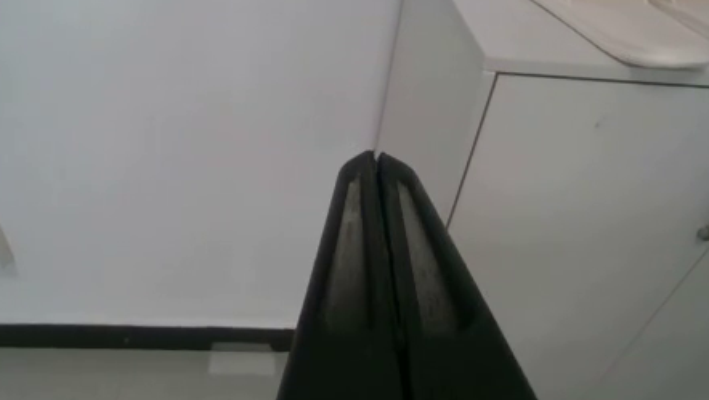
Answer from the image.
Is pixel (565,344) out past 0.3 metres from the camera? yes
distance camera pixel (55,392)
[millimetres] Roughly 951 millimetres.
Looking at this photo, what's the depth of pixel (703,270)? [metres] Around 0.556 metres.
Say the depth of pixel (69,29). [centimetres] Approximately 63.1 centimetres.
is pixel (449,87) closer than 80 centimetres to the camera yes
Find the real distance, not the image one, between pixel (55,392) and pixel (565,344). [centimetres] Roughly 88.5 centimetres in a straight line.
